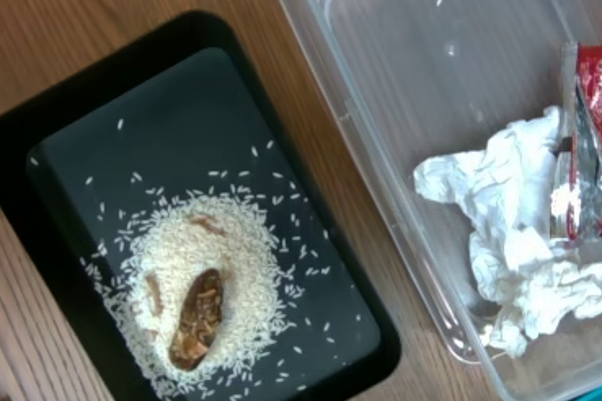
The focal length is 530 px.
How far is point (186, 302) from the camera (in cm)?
36.5
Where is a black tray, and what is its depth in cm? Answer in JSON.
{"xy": [173, 87], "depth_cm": 36.8}
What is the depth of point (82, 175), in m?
0.370
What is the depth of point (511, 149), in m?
0.330
